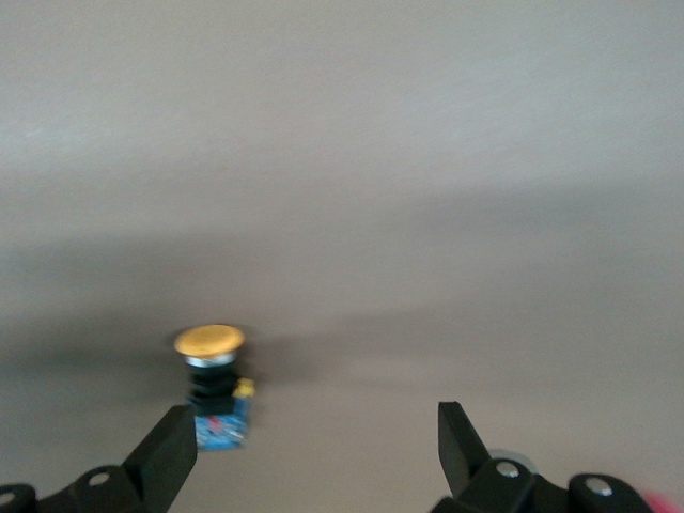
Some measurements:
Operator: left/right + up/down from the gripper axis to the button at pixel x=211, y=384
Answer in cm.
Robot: 7.8 cm left, then 3.8 cm down
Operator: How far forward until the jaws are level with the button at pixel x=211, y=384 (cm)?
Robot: 11.0 cm
